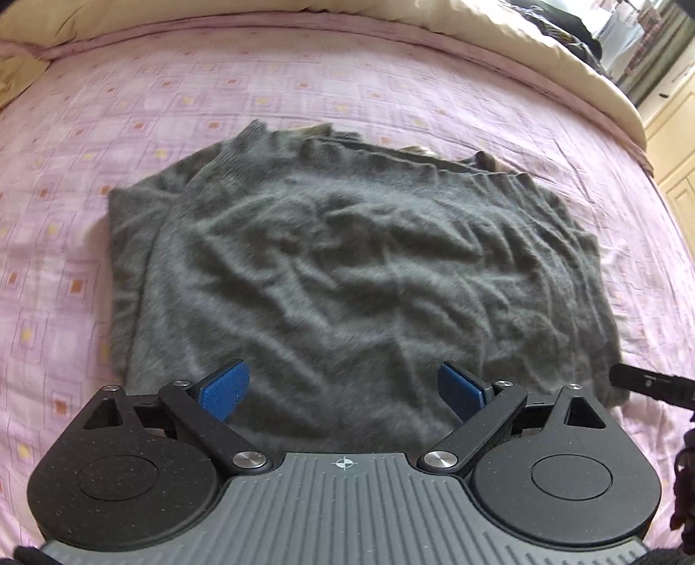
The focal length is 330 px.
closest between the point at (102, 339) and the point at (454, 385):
point at (454, 385)
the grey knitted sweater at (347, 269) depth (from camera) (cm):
21
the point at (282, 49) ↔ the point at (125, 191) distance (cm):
31
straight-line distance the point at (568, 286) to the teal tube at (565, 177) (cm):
can't see any teal tube
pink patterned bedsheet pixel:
(65, 260)
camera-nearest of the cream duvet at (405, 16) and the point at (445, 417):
point at (445, 417)
